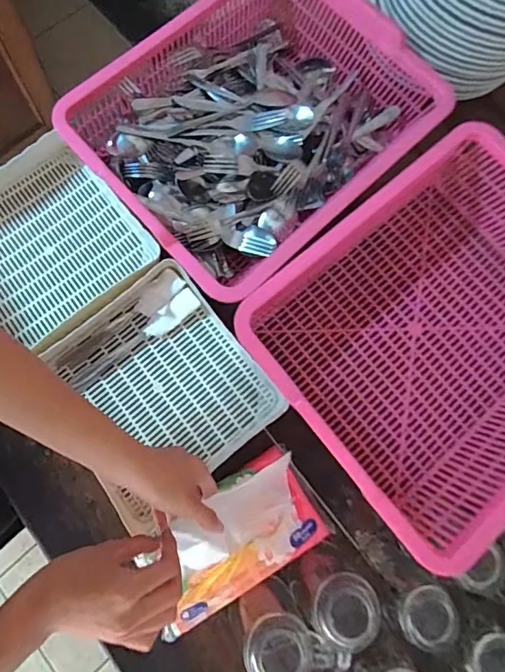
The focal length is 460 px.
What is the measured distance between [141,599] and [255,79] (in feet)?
1.887

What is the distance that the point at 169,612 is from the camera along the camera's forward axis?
416mm

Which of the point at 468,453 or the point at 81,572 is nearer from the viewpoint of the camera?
the point at 81,572

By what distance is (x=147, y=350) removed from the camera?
0.559 meters

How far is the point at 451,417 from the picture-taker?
0.610 meters

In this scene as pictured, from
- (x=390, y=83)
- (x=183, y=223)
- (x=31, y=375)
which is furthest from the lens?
(x=390, y=83)

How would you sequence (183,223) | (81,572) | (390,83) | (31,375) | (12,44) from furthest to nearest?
1. (12,44)
2. (390,83)
3. (183,223)
4. (81,572)
5. (31,375)

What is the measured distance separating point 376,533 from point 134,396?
0.313m

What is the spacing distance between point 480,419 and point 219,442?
31.1 centimetres

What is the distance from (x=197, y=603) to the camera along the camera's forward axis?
51.5 centimetres

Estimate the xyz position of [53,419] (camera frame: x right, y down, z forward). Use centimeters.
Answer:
(-15.5, 6.3, 35.7)

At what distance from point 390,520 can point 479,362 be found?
25.1cm

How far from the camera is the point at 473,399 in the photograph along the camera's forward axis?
24.31 inches

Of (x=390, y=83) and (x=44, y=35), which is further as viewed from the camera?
(x=44, y=35)

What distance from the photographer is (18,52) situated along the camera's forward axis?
83.5 cm

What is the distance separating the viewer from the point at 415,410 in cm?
60.4

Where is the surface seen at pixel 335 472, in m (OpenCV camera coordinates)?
(0.091, 0.151, 0.594)

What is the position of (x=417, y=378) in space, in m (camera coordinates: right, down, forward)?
(0.194, 0.043, 0.609)

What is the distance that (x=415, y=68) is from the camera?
21.95 inches

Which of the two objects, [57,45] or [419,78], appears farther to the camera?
[57,45]

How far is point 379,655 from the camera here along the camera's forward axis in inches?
20.05

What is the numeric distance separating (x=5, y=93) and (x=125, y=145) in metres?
0.569

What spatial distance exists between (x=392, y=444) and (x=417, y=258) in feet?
0.768
